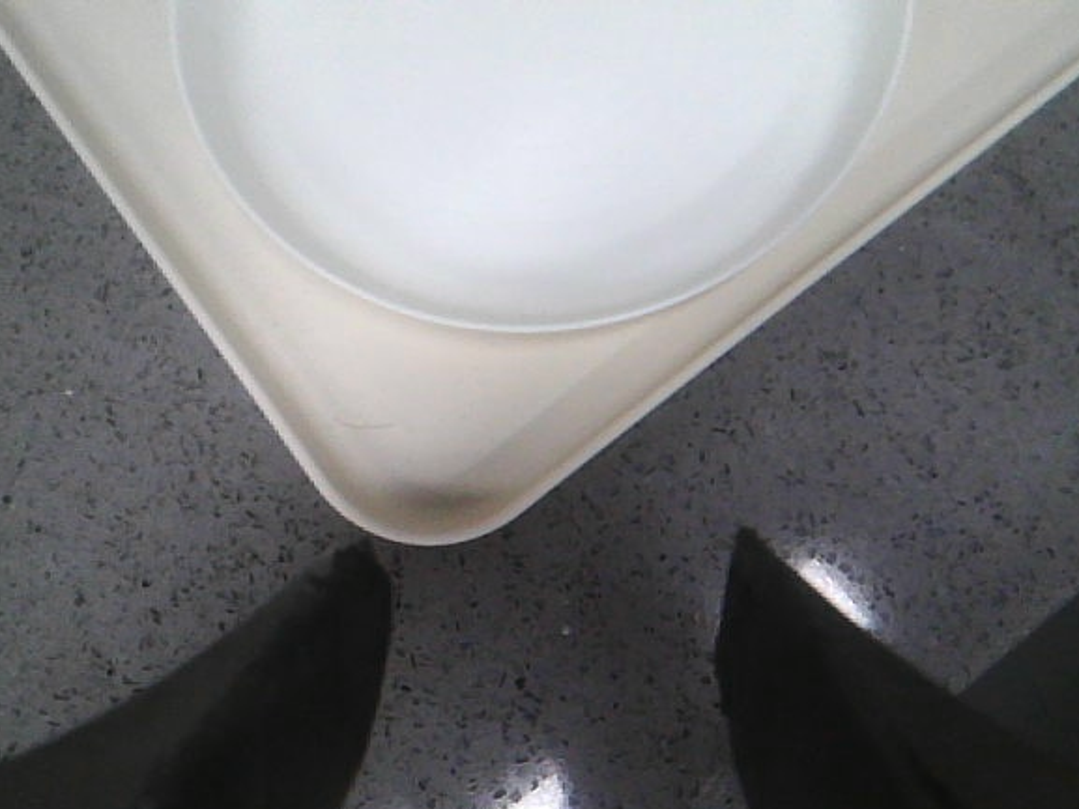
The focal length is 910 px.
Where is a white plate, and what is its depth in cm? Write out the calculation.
Pixel: (485, 163)
Edges: (219, 165), (846, 165)
Apparent span = 846 − 219 = 627 px
Actual span ≈ 15.8 cm
Distance from the camera = focal length × actual span ÷ apparent span = 910 × 15.8 ÷ 627 = 22.9 cm
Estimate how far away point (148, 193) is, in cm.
24.9
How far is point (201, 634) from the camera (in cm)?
22.6
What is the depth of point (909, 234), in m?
0.231
